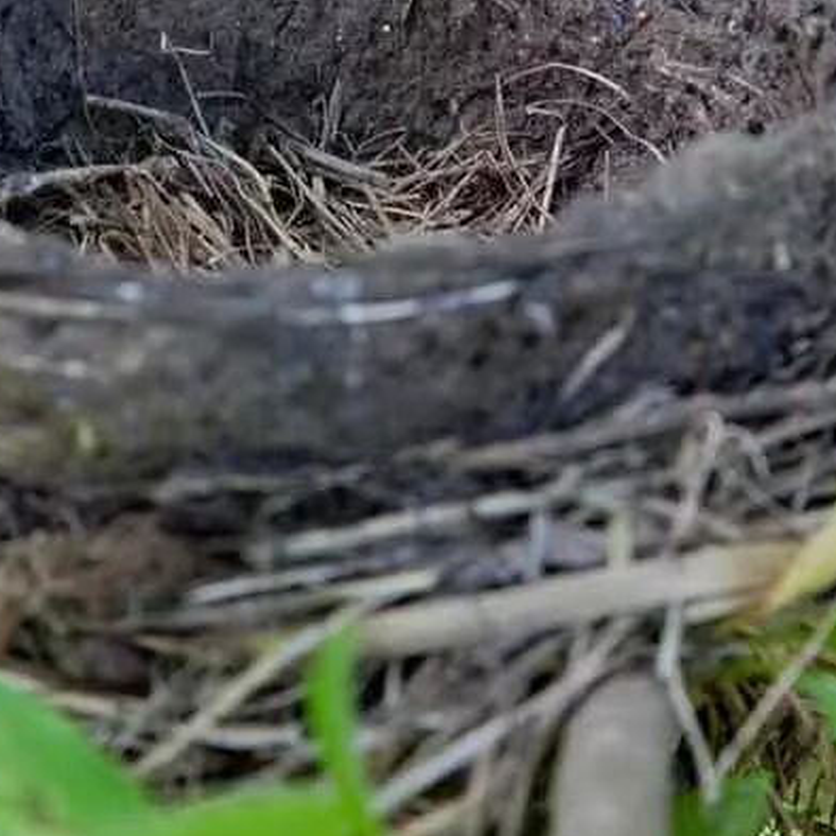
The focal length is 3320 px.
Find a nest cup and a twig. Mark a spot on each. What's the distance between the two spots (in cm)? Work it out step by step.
Nest cup: at (465, 295), depth ≈ 27.7 cm
Twig: at (573, 601), depth ≈ 26.8 cm
Offset in the image plane ≈ 2.6 cm
Depth offset = 27.7 - 26.8 = 0.9 cm
Total distance = √(offset in the image plane² + depth offset²) = √(2.6² + 0.9²) = 2.8 cm
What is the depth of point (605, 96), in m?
0.38
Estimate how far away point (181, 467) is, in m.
0.27
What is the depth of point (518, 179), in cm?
38.8
